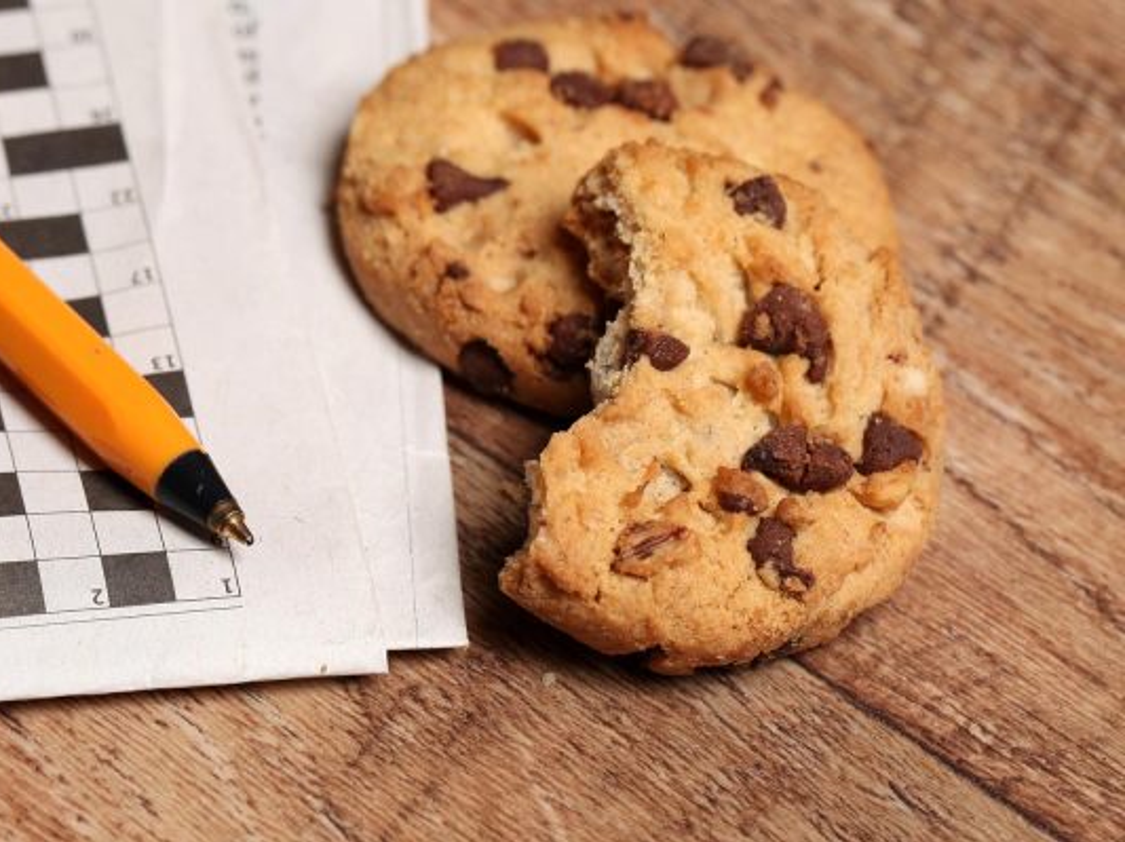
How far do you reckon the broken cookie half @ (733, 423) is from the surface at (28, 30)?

102 millimeters

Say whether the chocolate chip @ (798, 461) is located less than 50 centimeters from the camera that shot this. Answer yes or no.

yes

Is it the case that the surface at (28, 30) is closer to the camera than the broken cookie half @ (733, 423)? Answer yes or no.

no

